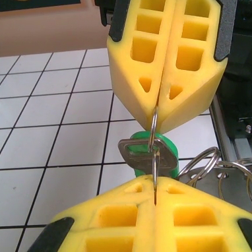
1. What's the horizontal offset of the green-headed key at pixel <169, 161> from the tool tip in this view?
Right by 0.007 metres.
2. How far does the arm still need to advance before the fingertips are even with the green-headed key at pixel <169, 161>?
0.018 metres.
